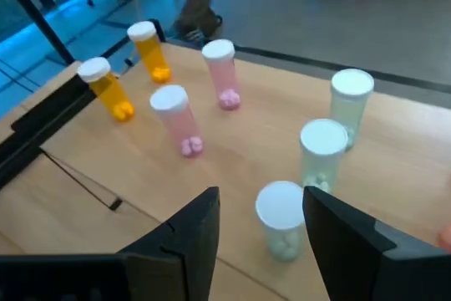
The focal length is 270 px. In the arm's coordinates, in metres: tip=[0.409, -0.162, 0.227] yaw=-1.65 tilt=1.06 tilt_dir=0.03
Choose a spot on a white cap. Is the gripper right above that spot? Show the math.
White cap: at (280, 197)
Where the gripper would land: (272, 220)
Offset right in the picture ≈ 0.005 m
Offset up in the picture ≈ 0.011 m
Picture right, in the arm's axes = (cos(yaw), sin(yaw)) = (cos(-1.65), sin(-1.65)) = (-0.079, -0.997)
Picture up, in the arm's axes = (-sin(yaw), cos(yaw)) = (0.997, -0.079)
Move = offset right × picture right + offset up × picture up = 0.005 × (-0.079, -0.997) + 0.011 × (0.997, -0.079) = (0.011, -0.006) m
Target = tip + move = (0.409, -0.162) + (0.011, -0.006) = (0.420, -0.168) m
Distance to move = √(0.011² + (-0.006)²) = 0.013 m
Lined up (within 0.02 m)? 0.013 < 0.02, so yes
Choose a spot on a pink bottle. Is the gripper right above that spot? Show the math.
Pink bottle: at (169, 100)
Where the gripper would land: (272, 220)
Offset right in the picture ≈ -0.066 m
Offset up in the picture ≈ 0.093 m
Picture right, in the arm's axes = (cos(yaw), sin(yaw)) = (cos(-1.65), sin(-1.65)) = (-0.079, -0.997)
Picture up, in the arm's axes = (-sin(yaw), cos(yaw)) = (0.997, -0.079)
Move = offset right × picture right + offset up × picture up = -0.066 × (-0.079, -0.997) + 0.093 × (0.997, -0.079) = (0.098, 0.058) m
Target = tip + move = (0.409, -0.162) + (0.098, 0.058) = (0.507, -0.104) m
Distance to move = √(0.098² + 0.058²) = 0.114 m
Lined up (within 0.02 m)? 0.114 ≥ 0.02, so no
